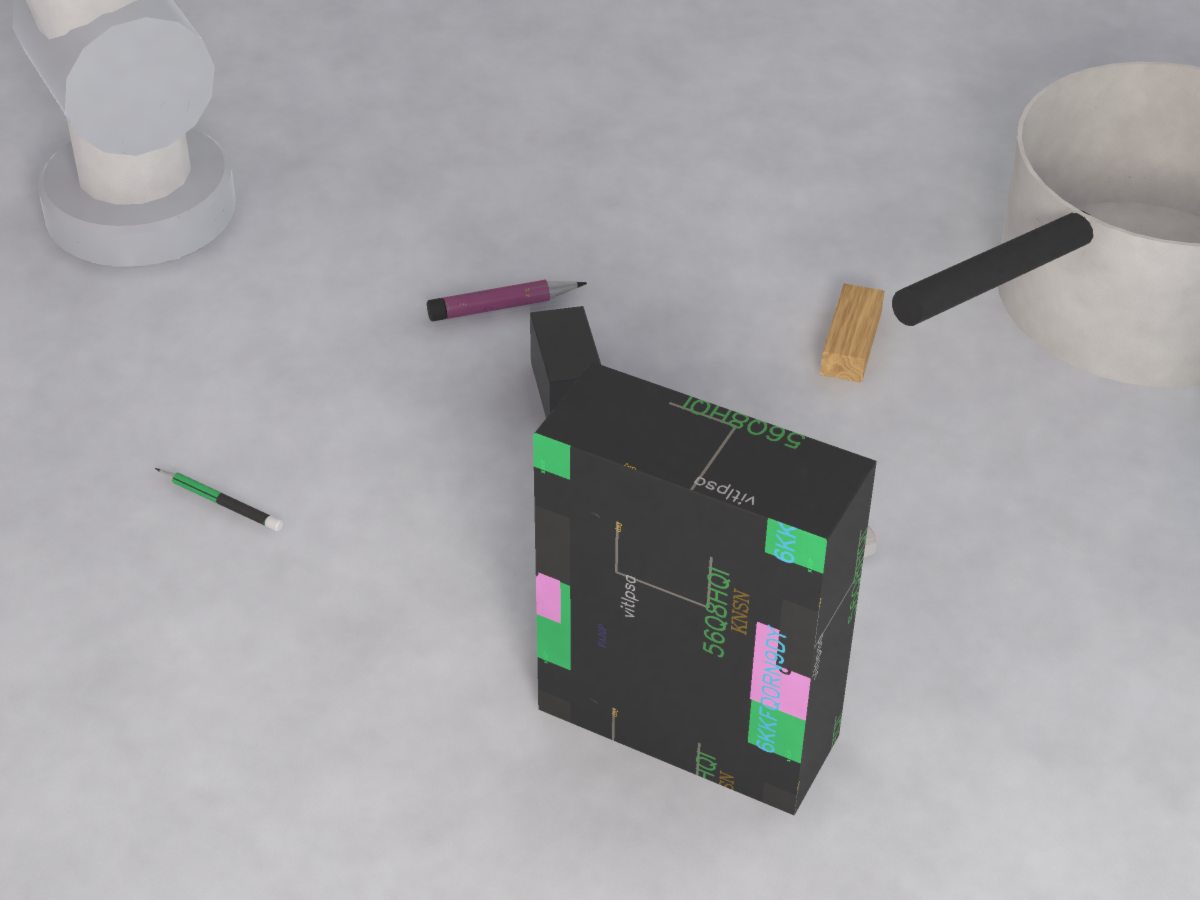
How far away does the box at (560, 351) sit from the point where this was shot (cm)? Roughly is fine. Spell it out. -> One hundred twenty-eight centimetres
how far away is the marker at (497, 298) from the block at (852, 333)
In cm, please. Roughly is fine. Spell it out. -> Twenty-three centimetres
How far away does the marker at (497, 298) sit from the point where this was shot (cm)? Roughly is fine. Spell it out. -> One hundred thirty-seven centimetres
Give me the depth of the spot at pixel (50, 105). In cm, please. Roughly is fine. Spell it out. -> One hundred fifty-four centimetres
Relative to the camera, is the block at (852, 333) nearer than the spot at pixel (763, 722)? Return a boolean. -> False
